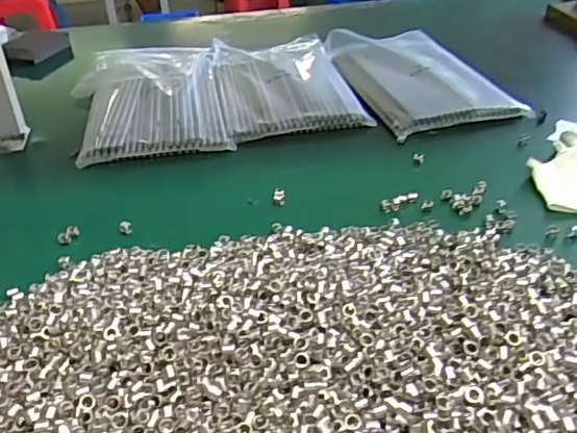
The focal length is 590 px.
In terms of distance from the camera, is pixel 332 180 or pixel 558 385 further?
pixel 332 180

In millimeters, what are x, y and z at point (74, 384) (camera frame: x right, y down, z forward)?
(-149, 117, 410)

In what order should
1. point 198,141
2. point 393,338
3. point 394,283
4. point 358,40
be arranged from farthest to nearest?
1. point 358,40
2. point 198,141
3. point 394,283
4. point 393,338

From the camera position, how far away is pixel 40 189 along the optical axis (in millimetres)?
672

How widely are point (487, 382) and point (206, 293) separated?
0.21 meters

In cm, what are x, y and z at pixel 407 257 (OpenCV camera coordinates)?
(10.6, 3.6, 52.2)

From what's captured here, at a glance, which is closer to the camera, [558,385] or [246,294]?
[558,385]

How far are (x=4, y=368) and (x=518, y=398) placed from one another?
354 millimetres

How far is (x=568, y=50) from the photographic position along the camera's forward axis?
1.06 metres

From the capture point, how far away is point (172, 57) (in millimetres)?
935

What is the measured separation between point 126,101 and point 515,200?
1.711 ft

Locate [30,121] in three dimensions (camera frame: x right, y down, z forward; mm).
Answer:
(-355, -131, 813)

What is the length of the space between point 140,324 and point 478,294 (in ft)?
0.86

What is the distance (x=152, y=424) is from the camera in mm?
378

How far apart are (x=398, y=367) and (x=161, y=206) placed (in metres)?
0.33

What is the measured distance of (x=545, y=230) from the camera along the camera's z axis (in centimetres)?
56.4

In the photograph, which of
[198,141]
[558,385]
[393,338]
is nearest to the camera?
[558,385]

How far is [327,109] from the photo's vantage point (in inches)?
30.49

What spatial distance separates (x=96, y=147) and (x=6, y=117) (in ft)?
0.47

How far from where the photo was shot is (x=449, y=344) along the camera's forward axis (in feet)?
1.37

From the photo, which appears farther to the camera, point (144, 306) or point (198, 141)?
point (198, 141)

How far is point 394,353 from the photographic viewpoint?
410 millimetres

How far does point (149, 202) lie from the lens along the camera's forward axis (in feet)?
2.10
